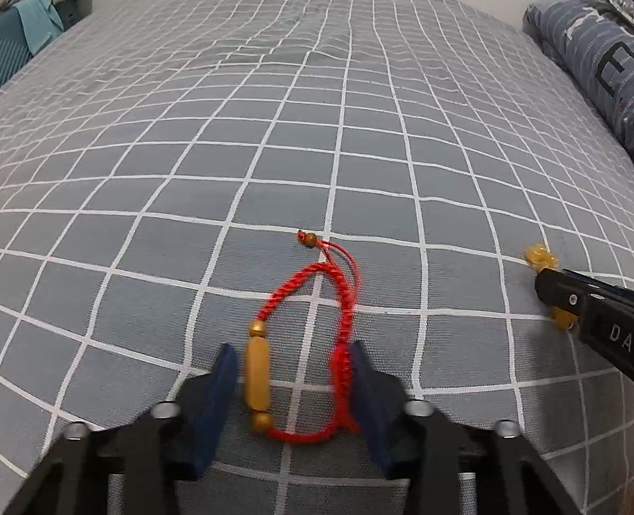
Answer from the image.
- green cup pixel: Can't see any green cup
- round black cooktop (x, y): Not in frame
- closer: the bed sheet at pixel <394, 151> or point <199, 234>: point <199, 234>
